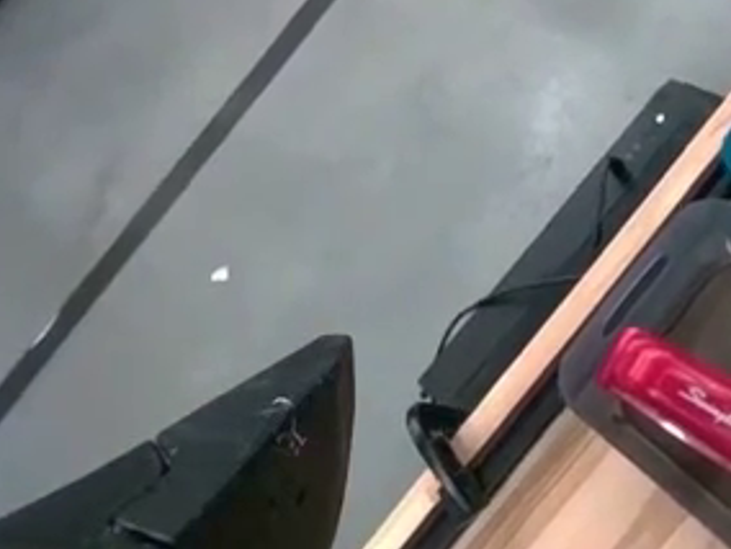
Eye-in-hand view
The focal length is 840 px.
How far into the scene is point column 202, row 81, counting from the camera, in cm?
~208.9 cm
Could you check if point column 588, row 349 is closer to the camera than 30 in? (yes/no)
yes
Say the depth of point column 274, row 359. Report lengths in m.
~1.741 m
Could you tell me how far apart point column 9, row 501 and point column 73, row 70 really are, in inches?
~44.0 in
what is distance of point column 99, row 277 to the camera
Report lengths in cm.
~207.8 cm
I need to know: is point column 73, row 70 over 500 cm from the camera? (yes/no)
no
